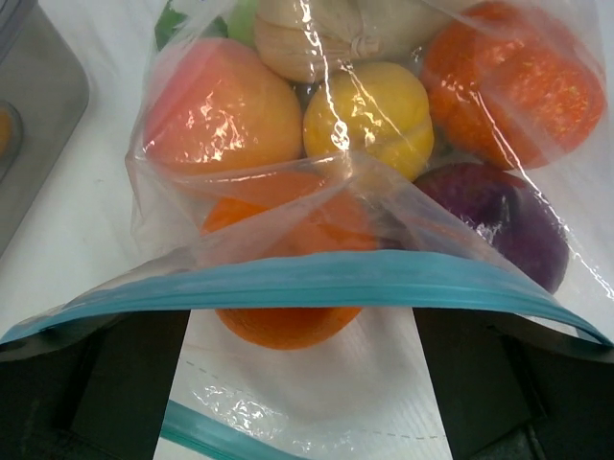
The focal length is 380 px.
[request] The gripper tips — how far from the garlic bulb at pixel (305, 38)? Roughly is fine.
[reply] 0.10 m
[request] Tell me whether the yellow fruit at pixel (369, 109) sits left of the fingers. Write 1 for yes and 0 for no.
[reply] 0
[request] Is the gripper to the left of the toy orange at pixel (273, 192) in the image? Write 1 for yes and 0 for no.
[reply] 0
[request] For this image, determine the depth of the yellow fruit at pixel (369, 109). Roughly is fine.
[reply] 0.15 m
